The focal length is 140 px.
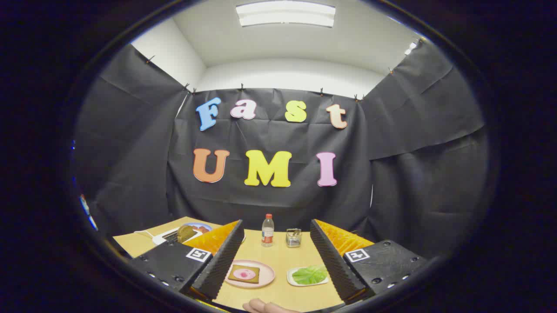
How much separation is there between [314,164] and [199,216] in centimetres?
106.1

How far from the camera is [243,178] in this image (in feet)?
3.381

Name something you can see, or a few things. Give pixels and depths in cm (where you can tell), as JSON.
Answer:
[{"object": "water bottle", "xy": [267, 230]}, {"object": "pink plate", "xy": [250, 274]}, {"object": "white toaster", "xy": [176, 236]}, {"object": "small white tray", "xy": [307, 276]}, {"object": "blue-rimmed plate", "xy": [198, 225], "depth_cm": 69.1}, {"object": "small metal holder", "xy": [293, 238], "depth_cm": 62.8}]

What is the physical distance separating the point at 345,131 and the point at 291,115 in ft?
1.661

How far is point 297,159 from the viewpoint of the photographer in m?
1.095

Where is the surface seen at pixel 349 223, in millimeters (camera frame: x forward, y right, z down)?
(962, 559, 617)

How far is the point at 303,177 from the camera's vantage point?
3.494 feet

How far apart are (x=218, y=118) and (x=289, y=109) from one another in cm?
64.6

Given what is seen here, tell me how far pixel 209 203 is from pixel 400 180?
1.436 m

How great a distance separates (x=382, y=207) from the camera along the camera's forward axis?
813 mm

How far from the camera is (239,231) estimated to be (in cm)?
12.5

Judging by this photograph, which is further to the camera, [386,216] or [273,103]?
[273,103]

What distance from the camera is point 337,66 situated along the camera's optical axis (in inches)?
67.88

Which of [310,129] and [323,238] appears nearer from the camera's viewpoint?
[323,238]

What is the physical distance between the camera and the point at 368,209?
96.3 cm

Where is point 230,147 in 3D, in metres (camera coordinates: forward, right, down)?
(1.071, -0.416, -0.107)

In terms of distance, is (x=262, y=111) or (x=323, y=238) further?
(x=262, y=111)

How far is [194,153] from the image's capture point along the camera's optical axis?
1018 mm
